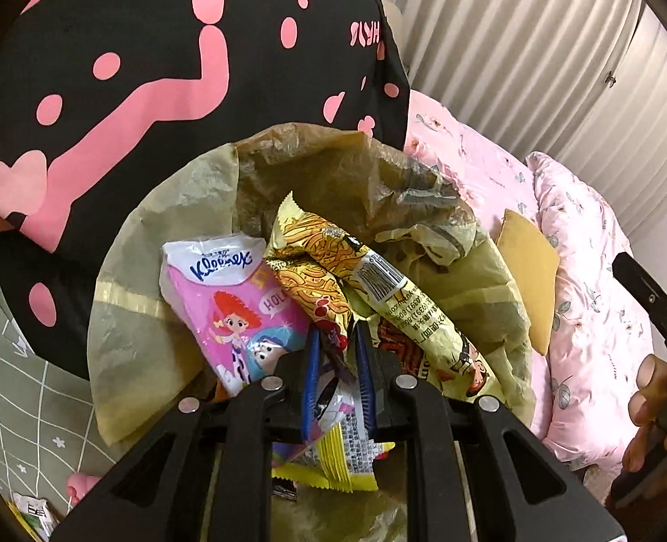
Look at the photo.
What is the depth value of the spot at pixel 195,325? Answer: 93 mm.
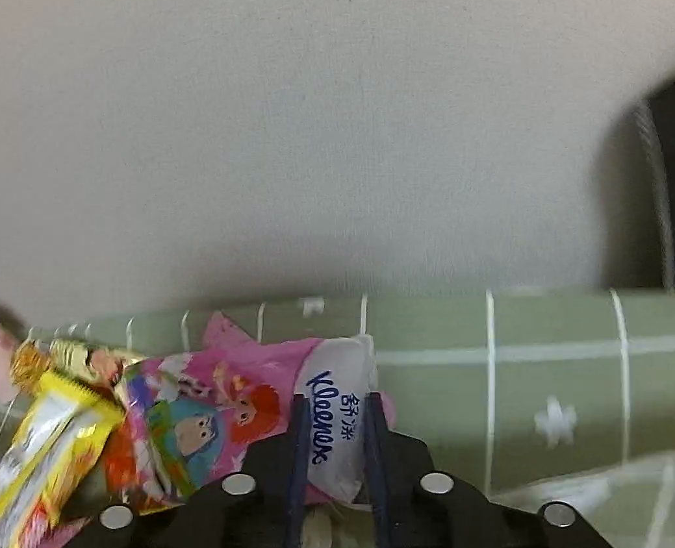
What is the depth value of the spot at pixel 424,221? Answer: 146 mm.
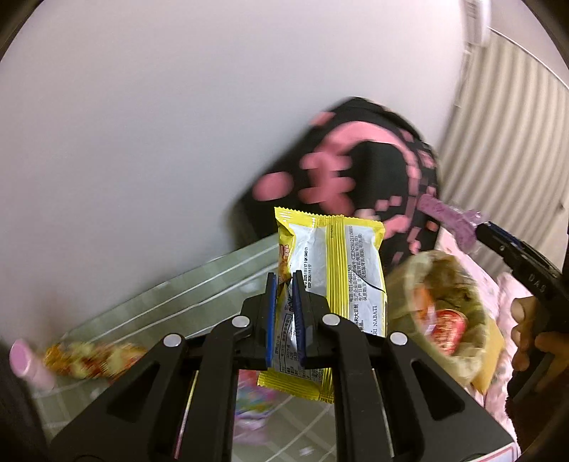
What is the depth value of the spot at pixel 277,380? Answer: 90 mm.
